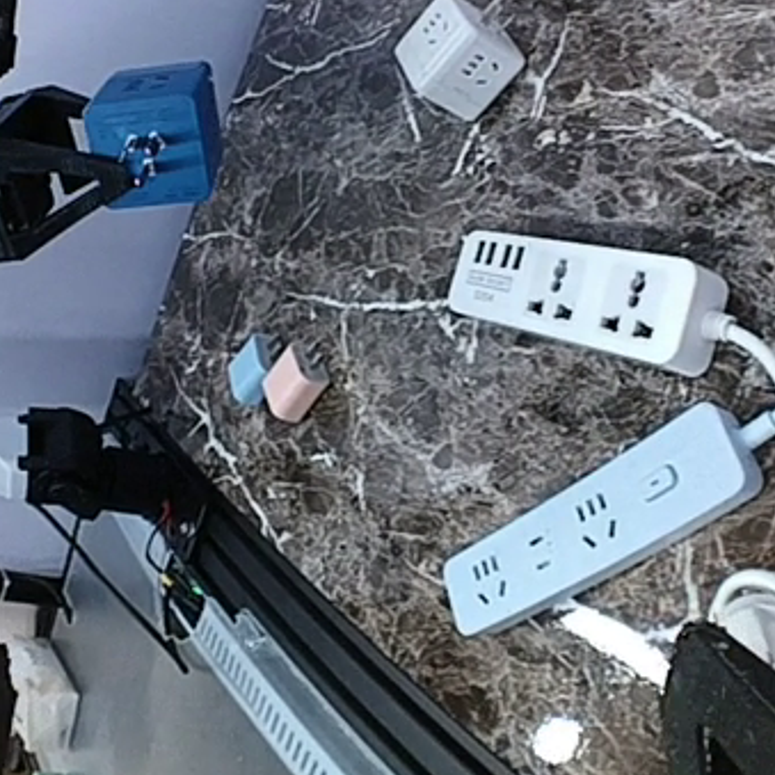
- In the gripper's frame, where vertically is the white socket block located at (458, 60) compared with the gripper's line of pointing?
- 0.9 cm up
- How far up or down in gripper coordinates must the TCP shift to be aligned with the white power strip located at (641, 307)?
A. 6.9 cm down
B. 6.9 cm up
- A
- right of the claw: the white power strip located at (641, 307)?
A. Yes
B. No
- A
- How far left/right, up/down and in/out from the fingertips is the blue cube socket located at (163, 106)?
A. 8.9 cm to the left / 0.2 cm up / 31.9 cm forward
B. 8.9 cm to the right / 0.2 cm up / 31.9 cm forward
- A
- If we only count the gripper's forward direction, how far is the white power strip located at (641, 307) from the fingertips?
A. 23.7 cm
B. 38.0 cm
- A
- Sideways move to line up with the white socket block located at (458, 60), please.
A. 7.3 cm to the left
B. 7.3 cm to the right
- B
